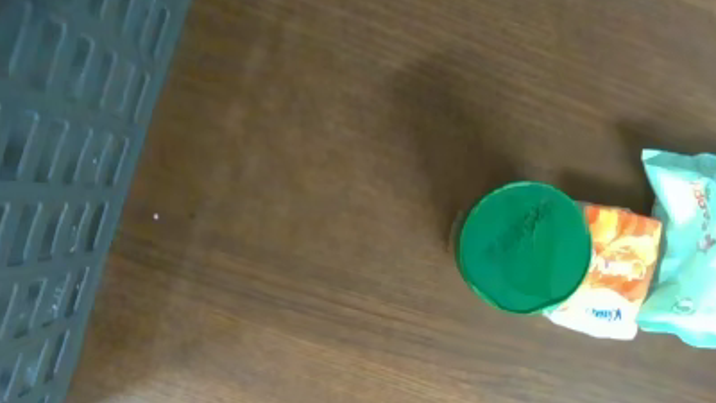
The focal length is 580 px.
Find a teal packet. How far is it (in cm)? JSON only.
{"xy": [707, 185], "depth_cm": 33.7}
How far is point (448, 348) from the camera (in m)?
0.370
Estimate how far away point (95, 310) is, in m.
0.363
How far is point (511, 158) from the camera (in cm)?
37.0
